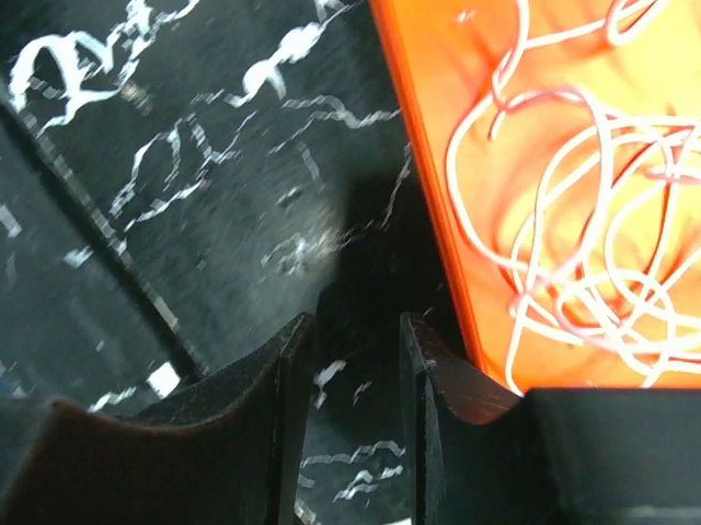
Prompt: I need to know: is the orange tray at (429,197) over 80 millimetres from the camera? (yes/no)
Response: Yes

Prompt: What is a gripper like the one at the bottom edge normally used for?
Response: Grasping and holding objects

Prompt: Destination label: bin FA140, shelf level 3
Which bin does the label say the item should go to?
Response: FA140

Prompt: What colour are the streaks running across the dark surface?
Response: The streaks are white.

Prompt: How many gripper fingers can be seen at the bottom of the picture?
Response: Two

